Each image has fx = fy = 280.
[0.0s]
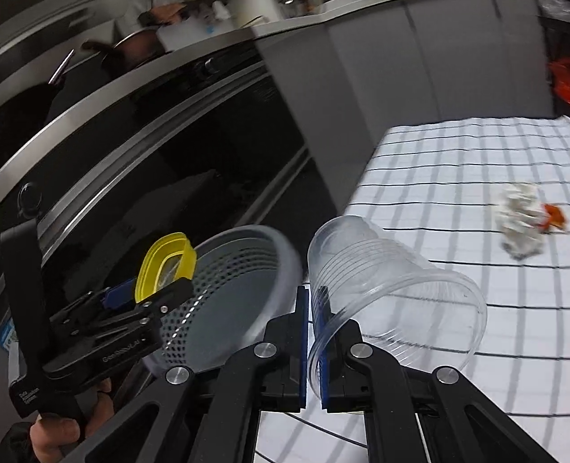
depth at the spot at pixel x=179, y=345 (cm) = 40
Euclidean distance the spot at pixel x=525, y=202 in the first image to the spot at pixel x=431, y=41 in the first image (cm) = 96
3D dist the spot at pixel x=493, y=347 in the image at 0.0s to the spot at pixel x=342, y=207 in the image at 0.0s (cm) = 87
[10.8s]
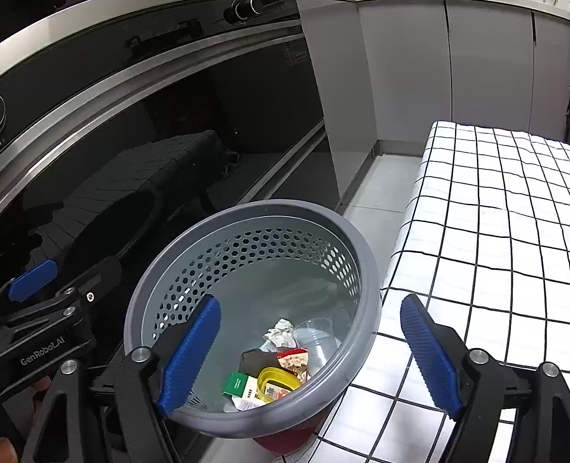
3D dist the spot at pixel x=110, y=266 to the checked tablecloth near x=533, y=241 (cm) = 37
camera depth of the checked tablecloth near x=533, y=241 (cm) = 20
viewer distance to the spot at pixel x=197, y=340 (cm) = 9
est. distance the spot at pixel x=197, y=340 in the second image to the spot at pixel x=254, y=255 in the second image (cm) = 29
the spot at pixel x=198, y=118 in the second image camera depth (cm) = 39
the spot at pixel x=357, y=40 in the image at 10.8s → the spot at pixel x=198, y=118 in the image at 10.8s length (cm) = 82
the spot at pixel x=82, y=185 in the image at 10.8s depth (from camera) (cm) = 26
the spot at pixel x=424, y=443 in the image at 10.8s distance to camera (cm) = 12
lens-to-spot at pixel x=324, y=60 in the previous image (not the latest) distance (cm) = 91
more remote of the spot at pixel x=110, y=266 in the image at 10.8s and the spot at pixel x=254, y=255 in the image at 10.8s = spot at pixel x=254, y=255 in the image at 10.8s
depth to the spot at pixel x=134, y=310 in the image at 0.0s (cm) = 16
